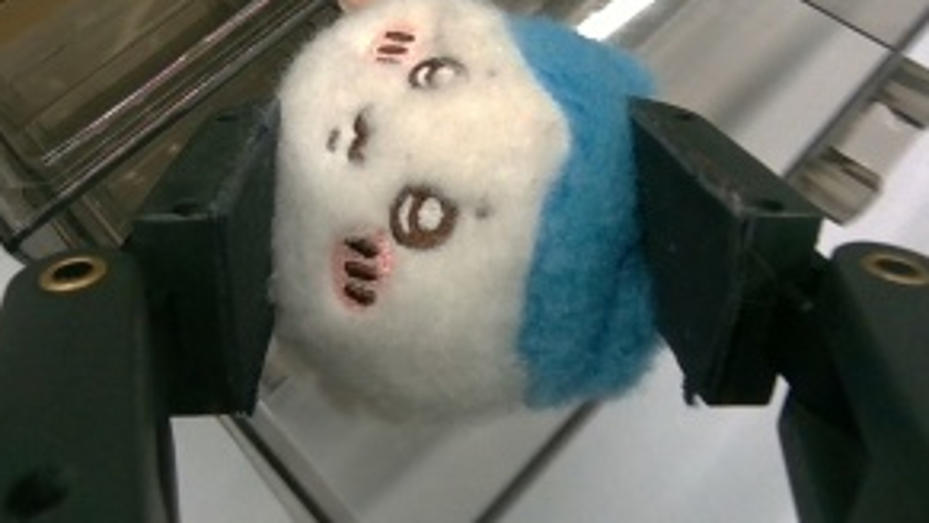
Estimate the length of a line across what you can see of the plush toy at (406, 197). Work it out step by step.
Physical size: about 4.9 cm
Endpoints: (277, 201), (635, 192)
Apparent size = sqrt((635 - 277)^2 + (201 - 192)^2) = 358 px
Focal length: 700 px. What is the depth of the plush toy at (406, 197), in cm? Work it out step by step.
Distance from the camera = focal length * physical size / apparent size = 700 * 4.9 / 358 = 9.6 cm
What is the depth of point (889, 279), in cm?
6.9
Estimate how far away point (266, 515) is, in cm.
17.7
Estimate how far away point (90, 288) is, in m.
0.070
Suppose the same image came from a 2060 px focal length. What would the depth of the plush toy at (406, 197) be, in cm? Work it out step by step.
Distance from the camera = focal length * physical size / apparent size = 2060 * 4.9 / 358 = 28.2 cm
